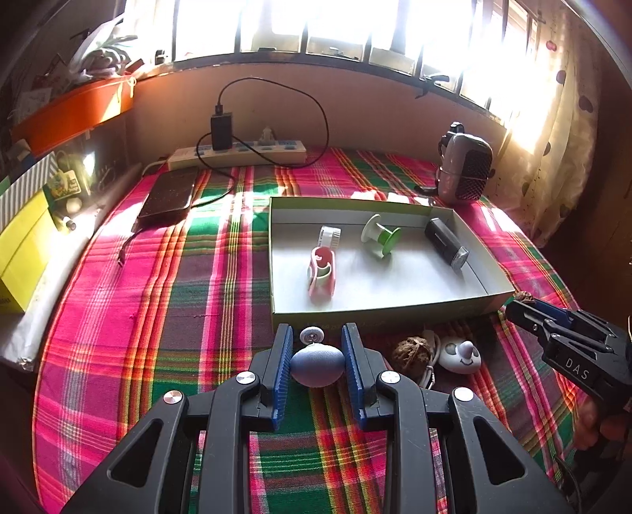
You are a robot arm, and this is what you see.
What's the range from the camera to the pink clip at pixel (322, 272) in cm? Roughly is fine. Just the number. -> 21
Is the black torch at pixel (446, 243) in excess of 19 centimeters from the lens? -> Yes.
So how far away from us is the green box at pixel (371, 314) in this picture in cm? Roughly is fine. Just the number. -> 16
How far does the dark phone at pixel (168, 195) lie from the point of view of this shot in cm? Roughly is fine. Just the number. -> 28
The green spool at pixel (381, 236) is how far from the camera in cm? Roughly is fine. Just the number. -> 24
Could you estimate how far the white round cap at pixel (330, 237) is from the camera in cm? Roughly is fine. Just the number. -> 22
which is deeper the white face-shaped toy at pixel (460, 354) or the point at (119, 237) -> point at (119, 237)
